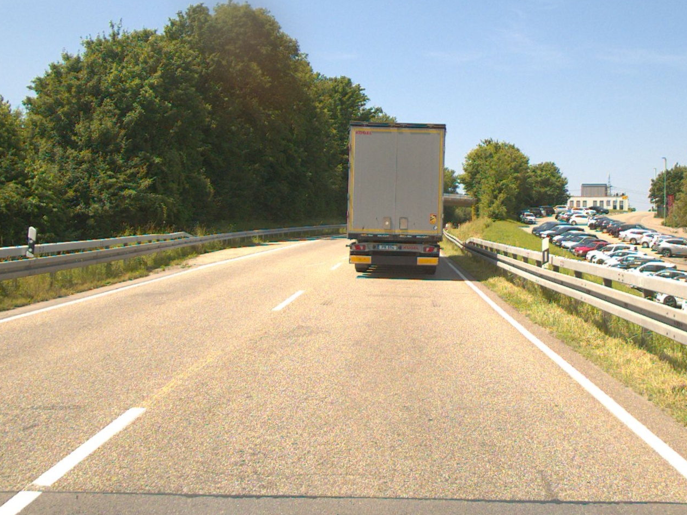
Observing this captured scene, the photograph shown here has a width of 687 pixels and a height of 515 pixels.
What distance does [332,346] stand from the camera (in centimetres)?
1137

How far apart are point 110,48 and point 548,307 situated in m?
37.0

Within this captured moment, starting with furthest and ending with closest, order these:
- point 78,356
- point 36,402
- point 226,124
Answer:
point 226,124 → point 78,356 → point 36,402

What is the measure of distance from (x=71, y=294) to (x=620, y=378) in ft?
41.1

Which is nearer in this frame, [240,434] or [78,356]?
[240,434]

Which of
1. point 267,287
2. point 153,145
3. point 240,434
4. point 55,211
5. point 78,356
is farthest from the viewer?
point 153,145

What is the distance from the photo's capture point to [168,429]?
6743 millimetres

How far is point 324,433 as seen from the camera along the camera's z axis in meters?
6.67

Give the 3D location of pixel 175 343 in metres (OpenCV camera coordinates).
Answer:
(-2.15, 1.05, 11.48)

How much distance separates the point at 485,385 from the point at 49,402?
4.01 meters

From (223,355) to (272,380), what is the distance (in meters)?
1.75

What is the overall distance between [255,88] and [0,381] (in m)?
55.8

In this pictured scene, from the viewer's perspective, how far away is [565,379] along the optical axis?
9007 mm

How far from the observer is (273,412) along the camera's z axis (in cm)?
745

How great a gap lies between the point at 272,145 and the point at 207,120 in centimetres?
2432

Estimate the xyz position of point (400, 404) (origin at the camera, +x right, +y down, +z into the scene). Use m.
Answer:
(0.50, 1.23, 7.76)

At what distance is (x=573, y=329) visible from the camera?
499 inches

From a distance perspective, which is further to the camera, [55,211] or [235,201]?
[235,201]

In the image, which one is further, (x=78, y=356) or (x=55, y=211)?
(x=55, y=211)

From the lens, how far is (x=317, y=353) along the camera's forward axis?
426 inches

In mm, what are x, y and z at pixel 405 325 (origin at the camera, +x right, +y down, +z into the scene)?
(965, 1009, 13628)

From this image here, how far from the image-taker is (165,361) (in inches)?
393

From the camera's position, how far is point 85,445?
6352mm
